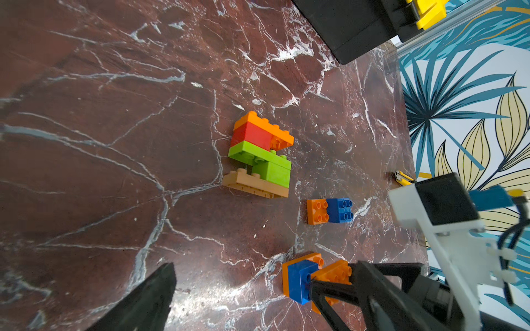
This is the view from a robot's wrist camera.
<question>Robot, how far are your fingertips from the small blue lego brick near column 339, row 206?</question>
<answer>19.5 cm.</answer>
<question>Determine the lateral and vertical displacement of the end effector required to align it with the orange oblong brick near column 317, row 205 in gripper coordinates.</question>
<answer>7.4 cm to the right, 7.4 cm down.</answer>
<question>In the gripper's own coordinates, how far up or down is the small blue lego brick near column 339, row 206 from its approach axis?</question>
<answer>7.7 cm down.</answer>
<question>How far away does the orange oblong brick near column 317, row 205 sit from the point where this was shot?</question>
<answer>25.7 cm.</answer>
